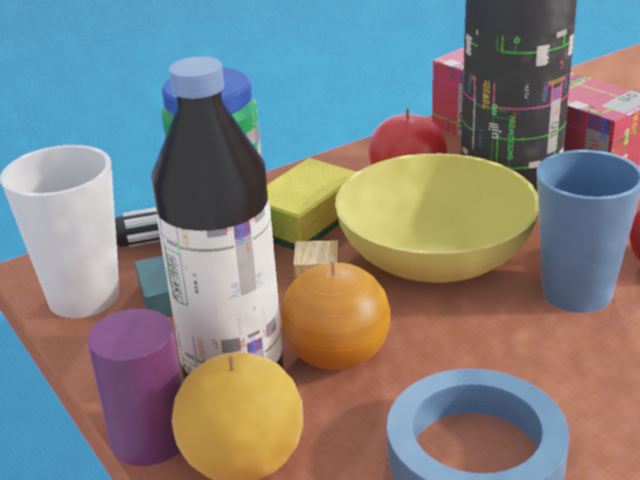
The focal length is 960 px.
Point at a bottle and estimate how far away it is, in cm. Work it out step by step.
Pixel: (215, 225)
Edge pixels: (158, 221), (269, 209)
Size in the image = sqrt((269 - 158)^2 + (221 - 209)^2) = 112 px
Real size ≈ 6.7 cm
Depth = focal length * real size / size in the image = 960 * 6.7 / 112 = 57.4 cm
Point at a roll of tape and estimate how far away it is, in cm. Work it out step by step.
Pixel: (477, 400)
Edge pixels: (387, 424), (567, 424)
Size in the image = 567 - 387 = 180 px
Real size ≈ 10.5 cm
Depth = focal length * real size / size in the image = 960 * 10.5 / 180 = 56.0 cm
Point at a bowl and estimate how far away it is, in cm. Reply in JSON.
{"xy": [437, 215], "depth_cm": 80.6}
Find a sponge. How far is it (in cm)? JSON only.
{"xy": [305, 202], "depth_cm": 78.1}
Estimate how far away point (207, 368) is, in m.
0.554
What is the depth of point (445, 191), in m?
0.811
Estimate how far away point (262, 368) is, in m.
0.553
